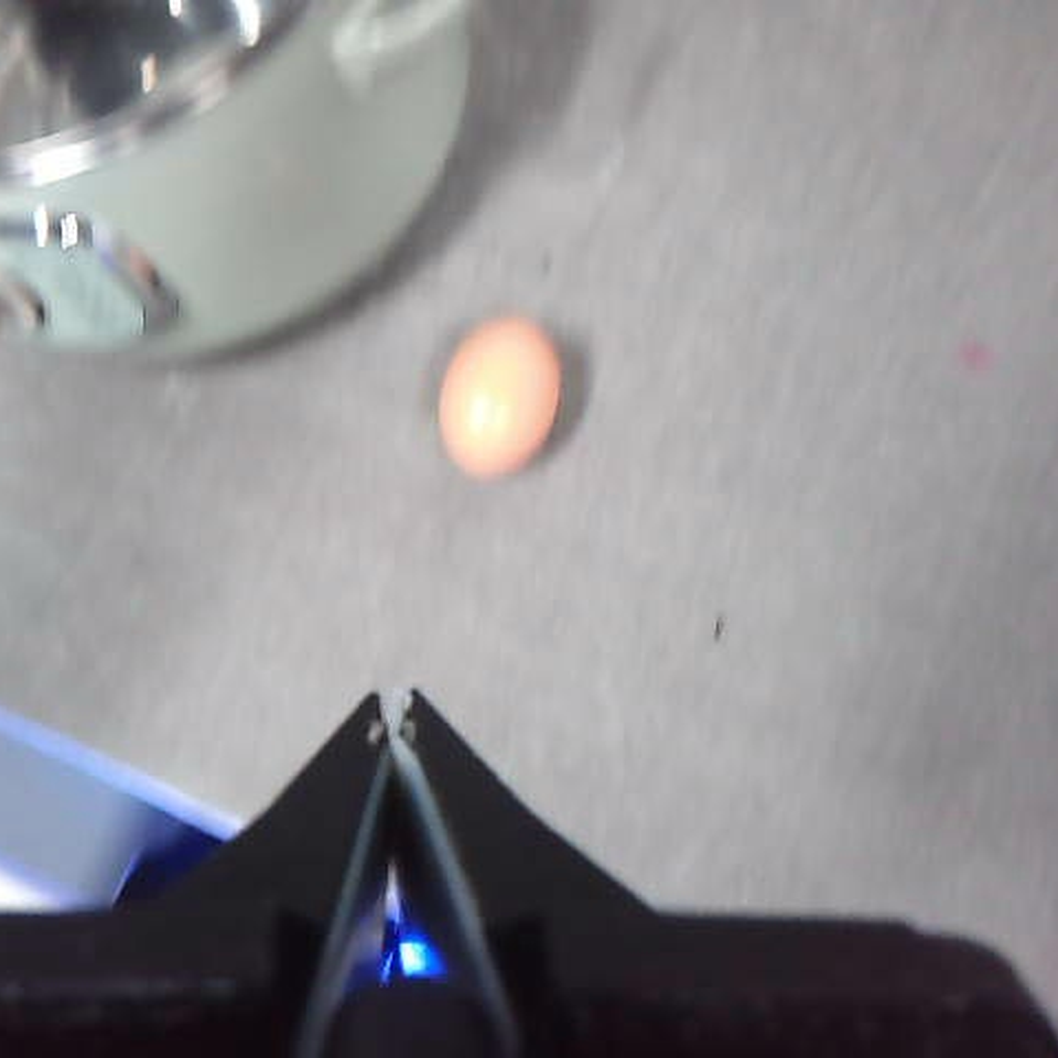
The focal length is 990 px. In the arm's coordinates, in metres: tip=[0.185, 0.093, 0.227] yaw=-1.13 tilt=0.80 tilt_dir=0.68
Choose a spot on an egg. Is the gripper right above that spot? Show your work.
Egg: at (499, 397)
Where the gripper would land: (539, 856)
Gap right in the picture ≈ -0.003 m
Gap up in the picture ≈ 0.150 m
Picture right, in the arm's axes = (cos(yaw), sin(yaw)) = (cos(-1.13), sin(-1.13)) = (0.427, -0.904)
Picture up, in the arm's axes = (-sin(yaw), cos(yaw)) = (0.904, 0.427)
Move = gap right * picture right + gap up * picture up = -0.003 * (0.427, -0.904) + 0.150 * (0.904, 0.427) = (0.134, 0.067) m
Target = tip + move = (0.185, 0.093) + (0.134, 0.067) = (0.319, 0.160) m
Length of the move = sqrt(0.134^2 + 0.067^2) = 0.150 m
Lined up (within 0.02 m)? 0.150 >= 0.02, so no
